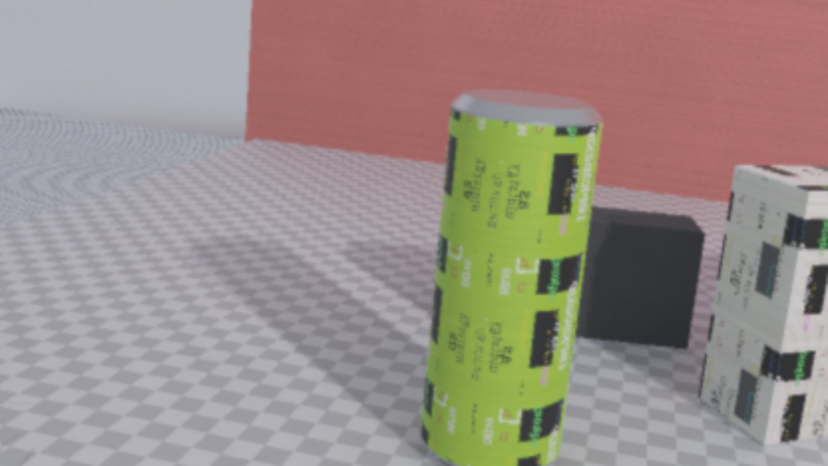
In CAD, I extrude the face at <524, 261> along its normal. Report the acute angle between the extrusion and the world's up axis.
90°.
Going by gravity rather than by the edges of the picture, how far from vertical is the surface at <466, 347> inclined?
0°.
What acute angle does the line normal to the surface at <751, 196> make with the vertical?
90°.
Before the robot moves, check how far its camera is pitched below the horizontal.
16°.
